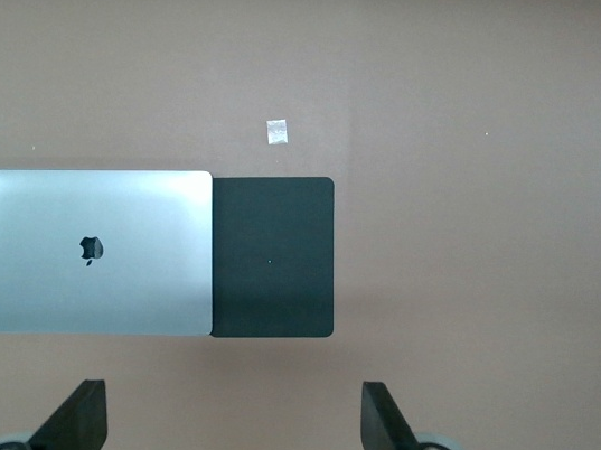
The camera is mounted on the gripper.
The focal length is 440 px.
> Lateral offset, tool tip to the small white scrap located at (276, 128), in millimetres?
About 28 mm to the right.
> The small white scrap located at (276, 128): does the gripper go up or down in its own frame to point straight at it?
It's up.
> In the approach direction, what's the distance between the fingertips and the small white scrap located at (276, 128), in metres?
About 0.395 m, forward only.
